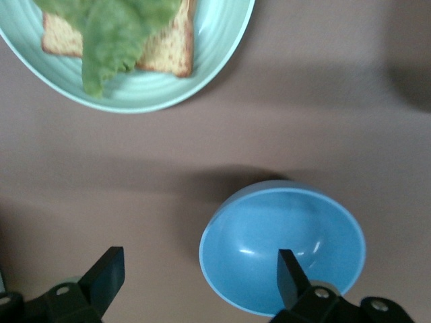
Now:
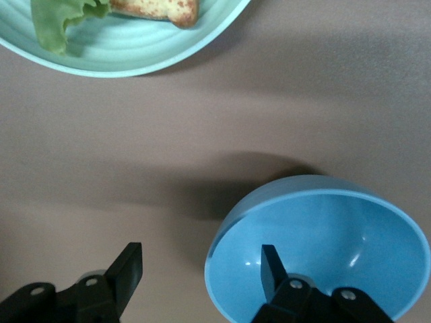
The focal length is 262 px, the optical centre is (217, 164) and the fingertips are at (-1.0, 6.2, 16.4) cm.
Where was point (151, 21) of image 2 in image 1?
[160, 72]
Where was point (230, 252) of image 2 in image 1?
[220, 239]
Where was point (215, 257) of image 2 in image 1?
[207, 242]
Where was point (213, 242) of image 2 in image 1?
[206, 228]
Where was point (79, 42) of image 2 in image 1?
[110, 87]
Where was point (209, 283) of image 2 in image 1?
[203, 264]
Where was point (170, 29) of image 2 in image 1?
[174, 78]
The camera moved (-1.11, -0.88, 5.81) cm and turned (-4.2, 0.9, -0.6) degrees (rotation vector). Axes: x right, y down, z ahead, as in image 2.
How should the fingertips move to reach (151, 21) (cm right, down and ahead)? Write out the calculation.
Match in image 1: (160, 72)
Lens distortion: small
With the camera's turn undone = (160, 72) rotated by (4.2, -0.9, 0.6) degrees = (155, 49)
Disparity in y = 49 - 21 = 28 px
Pixels from centre = 49 - 164 = -115 px
Depth = (focal length * move down - pixels from centre * move ahead) / disparity = (262 * (-0.88) - (-115) * 5.81) / 28 = (-230.56 - (-668.15)) / 28 = 437.59 / 28 = 15.6 cm
Right of the camera = (x - centre x) * depth / focal length = (151 - 217) * 15.6 / 262 = -3.9 cm
Down from the camera = (y - centre y) * depth / focal length = (21 - 164) * 15.6 / 262 = -8.5 cm
From the fingertips = (right, down, depth) - fingertips = (-3.9, -8.5, 15.6) - (-1.0, 6.2, 16.4) = (-2.9, -14.7, -0.8) cm
Would the fingertips close on that exact spot? no
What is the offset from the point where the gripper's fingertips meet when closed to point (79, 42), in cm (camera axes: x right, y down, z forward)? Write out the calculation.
Match in image 1: (110, 87)
Lens distortion: small
With the camera's turn undone = (110, 87) rotated by (4.2, -0.9, 0.6) degrees = (103, 64)
Disparity in x = 103 - 79 = 24 px
Pixels from centre = 103 - 217 = -114 px
Depth = (focal length * move right - pixels from centre * move ahead) / disparity = (262 * (-1.11) - (-114) * 5.81) / 24 = (-290.82 - (-662.34)) / 24 = 371.52 / 24 = 15.5 cm
Right of the camera ≈ -8.3 cm
Down from the camera ≈ -7.3 cm
From the fingertips = (right, down, depth) - fingertips = (-8.3, -7.3, 15.5) - (-1.0, 6.2, 16.4) = (-7.3, -13.5, -0.9) cm
Would the fingertips close on that exact spot? no
